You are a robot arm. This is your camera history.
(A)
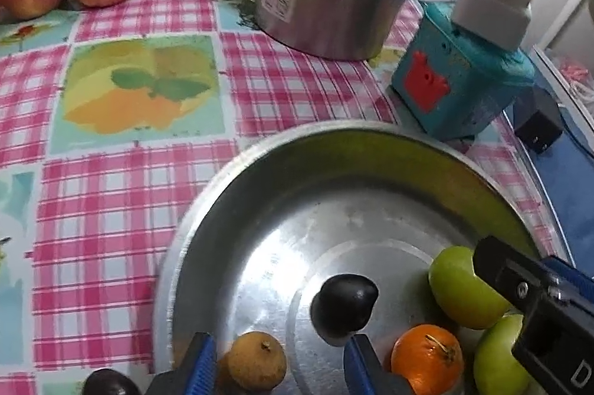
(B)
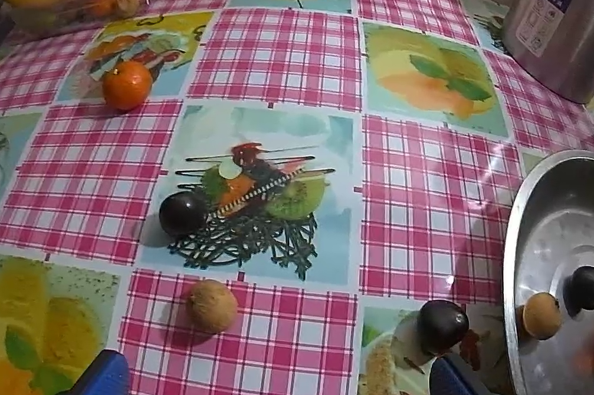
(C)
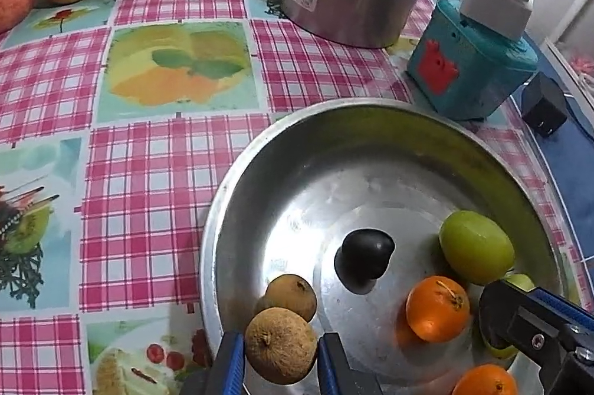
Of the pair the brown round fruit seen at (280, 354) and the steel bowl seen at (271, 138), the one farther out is the steel bowl.
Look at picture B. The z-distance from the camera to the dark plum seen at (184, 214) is 182 mm.
